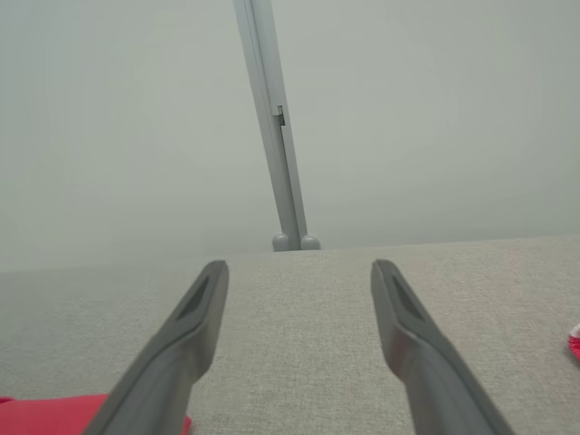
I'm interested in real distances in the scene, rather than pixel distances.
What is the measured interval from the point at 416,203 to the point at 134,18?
0.611m

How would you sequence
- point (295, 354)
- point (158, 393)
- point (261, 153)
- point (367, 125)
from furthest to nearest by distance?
1. point (261, 153)
2. point (367, 125)
3. point (295, 354)
4. point (158, 393)

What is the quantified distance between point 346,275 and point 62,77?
0.713 meters

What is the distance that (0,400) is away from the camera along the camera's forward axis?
0.242 metres

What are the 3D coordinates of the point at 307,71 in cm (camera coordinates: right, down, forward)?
(2.8, -24.8, 61.3)

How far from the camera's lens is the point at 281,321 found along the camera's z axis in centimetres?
30.5

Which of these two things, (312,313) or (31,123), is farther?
(31,123)

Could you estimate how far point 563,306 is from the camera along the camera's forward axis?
273 millimetres

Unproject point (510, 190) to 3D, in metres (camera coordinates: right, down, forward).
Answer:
(0.388, -0.048, 0.617)

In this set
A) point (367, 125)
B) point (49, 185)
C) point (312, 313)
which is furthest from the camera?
point (49, 185)

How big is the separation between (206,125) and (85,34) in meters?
0.276

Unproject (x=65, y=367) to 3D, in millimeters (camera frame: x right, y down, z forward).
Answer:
(-192, 128, 292)

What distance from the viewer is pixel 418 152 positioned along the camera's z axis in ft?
2.054

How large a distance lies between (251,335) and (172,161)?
548mm

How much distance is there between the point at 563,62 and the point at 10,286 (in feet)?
2.867

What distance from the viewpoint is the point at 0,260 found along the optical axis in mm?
967

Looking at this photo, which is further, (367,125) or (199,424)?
(367,125)

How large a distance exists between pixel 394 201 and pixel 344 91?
0.219 m

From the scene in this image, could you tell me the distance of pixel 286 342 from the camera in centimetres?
27.9

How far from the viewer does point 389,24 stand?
560 millimetres

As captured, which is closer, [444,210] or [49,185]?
[444,210]

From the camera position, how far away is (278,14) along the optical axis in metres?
0.588

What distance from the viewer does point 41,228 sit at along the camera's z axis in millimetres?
890
